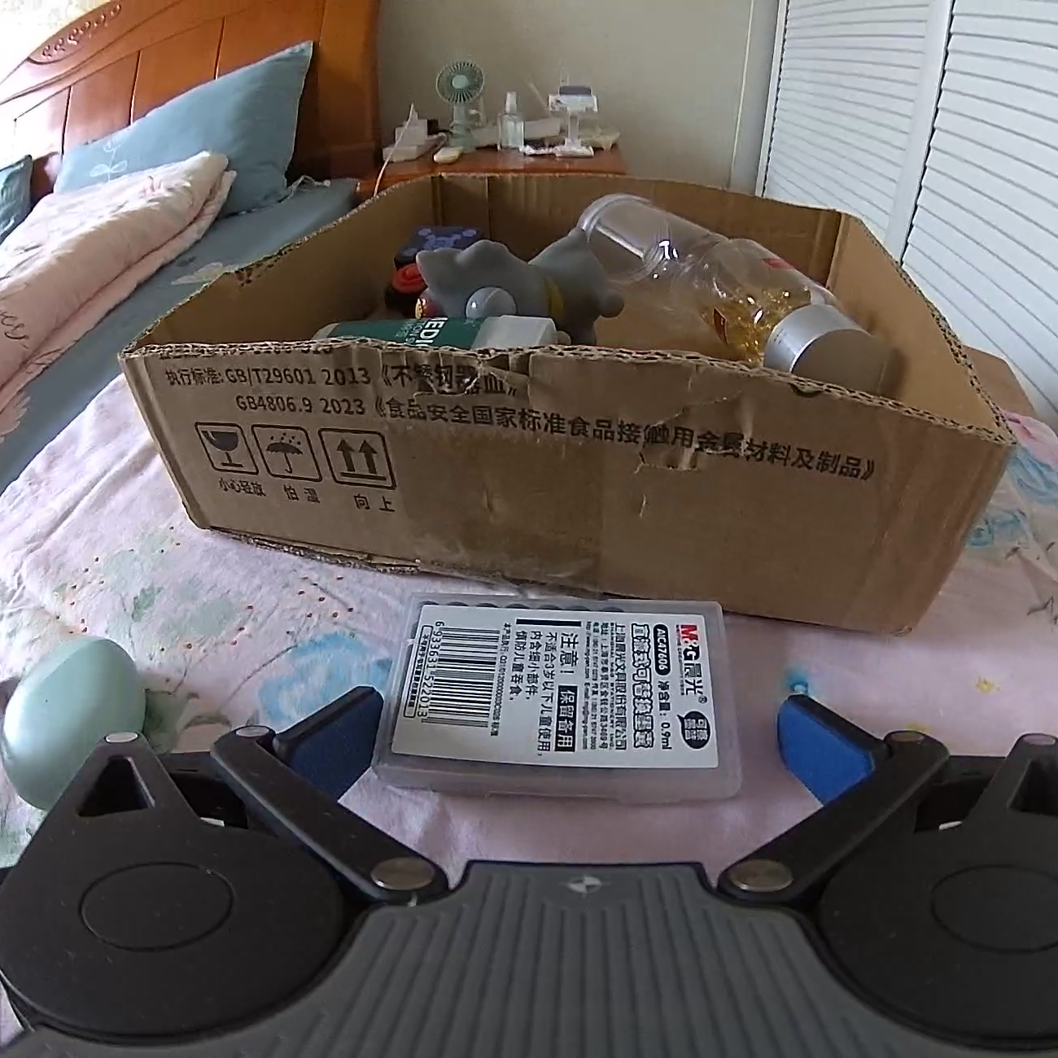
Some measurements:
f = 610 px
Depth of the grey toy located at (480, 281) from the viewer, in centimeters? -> 19.3cm
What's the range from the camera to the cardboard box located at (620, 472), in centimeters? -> 14.1cm
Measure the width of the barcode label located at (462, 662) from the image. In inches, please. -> 0.8in
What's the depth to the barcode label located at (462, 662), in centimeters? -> 15.2cm
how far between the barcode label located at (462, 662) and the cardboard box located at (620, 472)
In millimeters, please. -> 62mm
